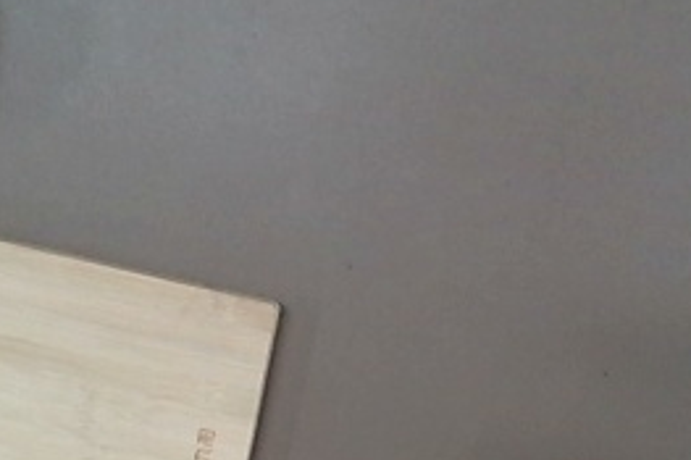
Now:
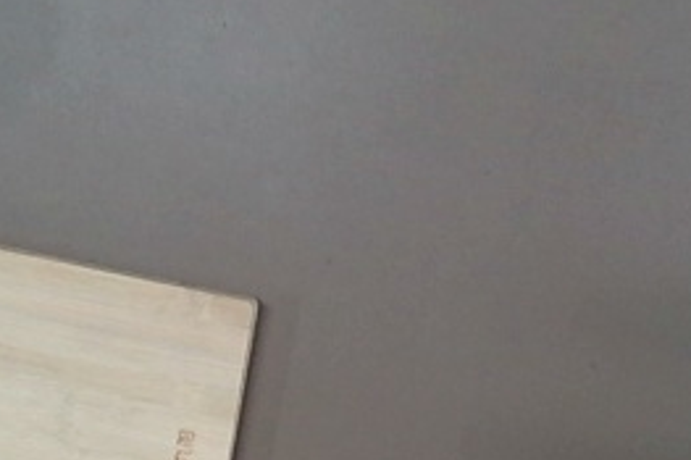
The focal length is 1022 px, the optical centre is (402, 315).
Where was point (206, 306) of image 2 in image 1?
[229, 308]
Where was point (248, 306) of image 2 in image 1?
[270, 309]
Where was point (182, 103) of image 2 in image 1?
[211, 110]
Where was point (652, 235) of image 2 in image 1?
[666, 248]
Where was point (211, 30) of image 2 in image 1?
[241, 39]
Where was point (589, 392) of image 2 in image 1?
[601, 400]
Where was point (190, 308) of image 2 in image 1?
[214, 310]
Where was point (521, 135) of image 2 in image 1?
[540, 148]
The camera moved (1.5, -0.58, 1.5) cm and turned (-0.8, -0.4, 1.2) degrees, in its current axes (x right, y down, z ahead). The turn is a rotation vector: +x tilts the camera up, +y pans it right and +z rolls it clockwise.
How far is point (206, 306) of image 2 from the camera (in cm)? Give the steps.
Same point in image 1: (229, 308)
Lens distortion: small
Without the rotation = (229, 308) rotated by (0.8, 0.4, -1.2) degrees = (236, 297)
Shift in x = 236 - 206 = 30 px
Pixels from centre = 236 - 402 = -166 px
Depth = (focal length * move right - pixels from centre * move ahead) / shift = (1022 * 1.5 - (-166) * 1.5) / 30 = (1533 - (-249)) / 30 = 1782 / 30 = 59.4 cm
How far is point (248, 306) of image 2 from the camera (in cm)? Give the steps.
Same point in image 1: (270, 309)
Lens distortion: small
Without the rotation = (270, 309) rotated by (0.8, 0.4, -1.2) degrees = (277, 297)
Shift in x = 277 - 248 = 29 px
Pixels from centre = 277 - 402 = -125 px
Depth = (focal length * move right - pixels from centre * move ahead) / shift = (1022 * 1.5 - (-125) * 1.5) / 29 = (1533 - (-187.5)) / 29 = 1720.5 / 29 = 59.3 cm
